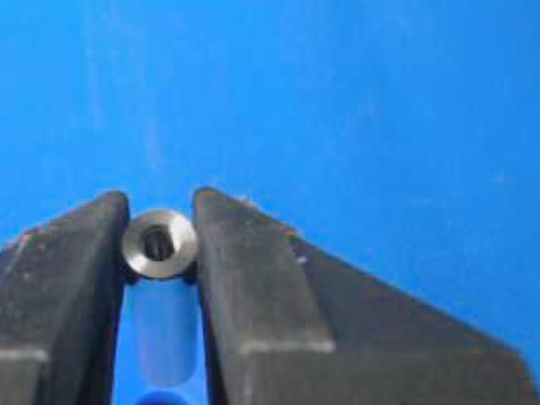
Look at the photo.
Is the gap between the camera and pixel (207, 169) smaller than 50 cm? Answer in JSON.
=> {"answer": true}
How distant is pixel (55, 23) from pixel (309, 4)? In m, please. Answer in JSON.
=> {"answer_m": 0.078}
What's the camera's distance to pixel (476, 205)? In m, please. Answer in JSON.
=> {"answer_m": 0.301}
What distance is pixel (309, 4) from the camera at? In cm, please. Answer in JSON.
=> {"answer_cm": 33.1}
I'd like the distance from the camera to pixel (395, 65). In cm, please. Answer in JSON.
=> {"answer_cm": 32.3}
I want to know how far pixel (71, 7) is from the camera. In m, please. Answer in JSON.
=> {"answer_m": 0.320}
